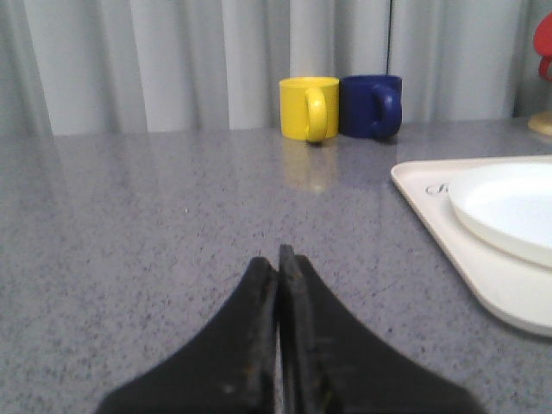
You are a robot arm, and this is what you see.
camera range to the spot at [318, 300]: 3.6 inches
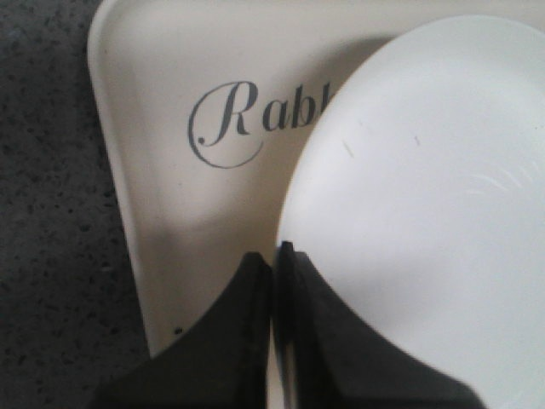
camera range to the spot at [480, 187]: 7.4 inches
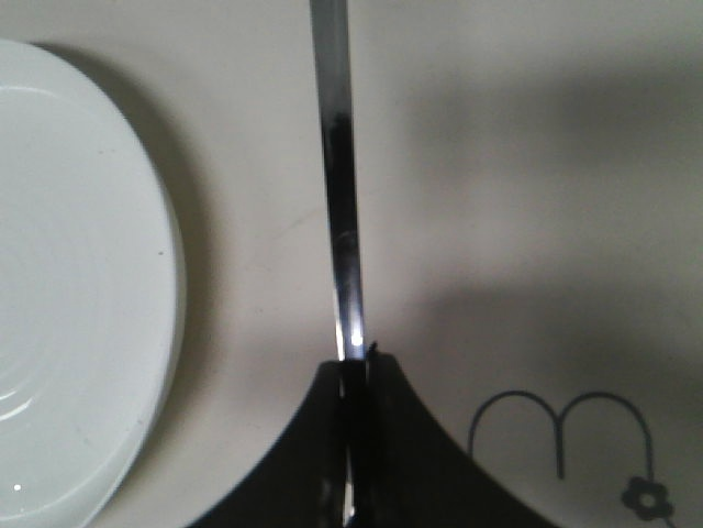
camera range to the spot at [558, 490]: 5.9 inches
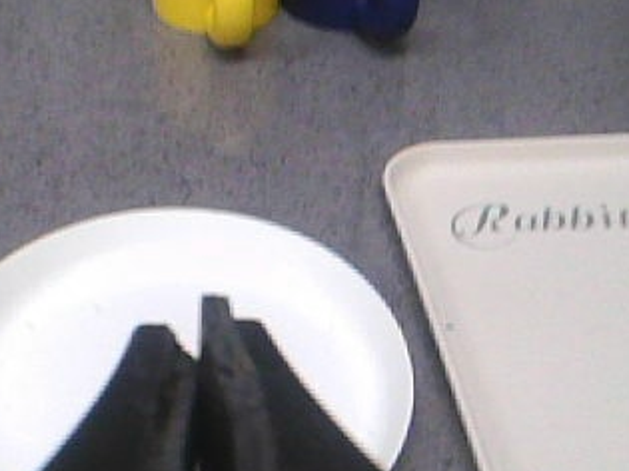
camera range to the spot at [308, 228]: 18.7 inches
